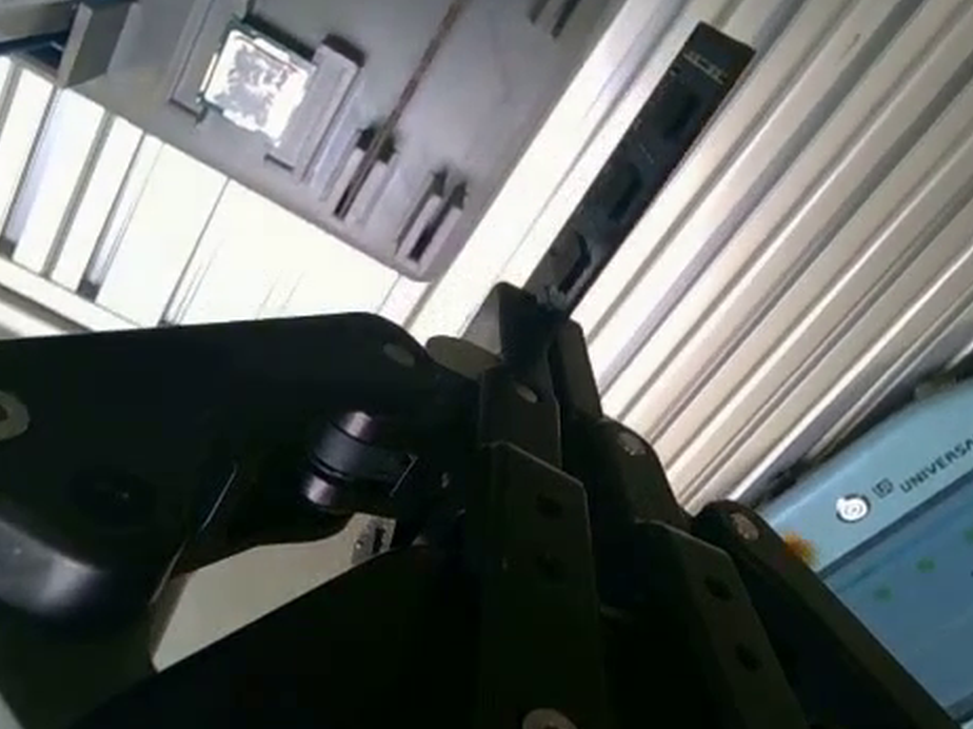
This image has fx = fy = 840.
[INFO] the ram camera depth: 14.0 centimeters
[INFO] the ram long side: 5.3 centimeters
